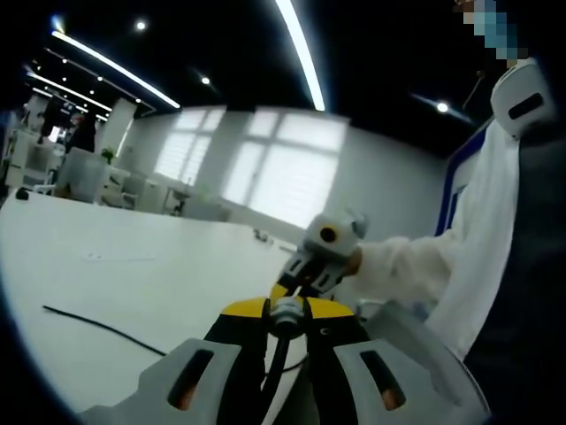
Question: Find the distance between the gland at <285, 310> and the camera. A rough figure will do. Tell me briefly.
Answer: The camera sees the gland at <285, 310> at a depth of 0.1 meters.

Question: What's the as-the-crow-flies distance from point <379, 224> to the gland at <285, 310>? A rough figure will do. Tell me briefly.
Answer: Measured in 3D, the distance from point <379, 224> to the gland at <285, 310> is 2.4 meters.

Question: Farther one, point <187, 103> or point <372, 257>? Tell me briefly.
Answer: Of point <187, 103> and point <372, 257>, the one sitting further away is point <187, 103>.

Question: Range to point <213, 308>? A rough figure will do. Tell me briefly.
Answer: From the lens, point <213, 308> is about 0.4 meters away.

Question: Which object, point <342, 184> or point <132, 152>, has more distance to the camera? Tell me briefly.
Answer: From the camera's viewpoint, the farther of point <342, 184> and point <132, 152> is point <132, 152>.

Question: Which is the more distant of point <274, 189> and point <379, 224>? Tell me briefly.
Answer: Comparing point <379, 224> and point <274, 189>, the more distant object is point <274, 189>.

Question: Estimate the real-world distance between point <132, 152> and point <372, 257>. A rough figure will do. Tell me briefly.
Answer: The vector from point <132, 152> to point <372, 257> has a length of 5.9 meters.

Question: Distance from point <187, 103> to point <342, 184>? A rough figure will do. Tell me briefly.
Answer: The distance from point <342, 184> to point <187, 103> is 3.7 meters.

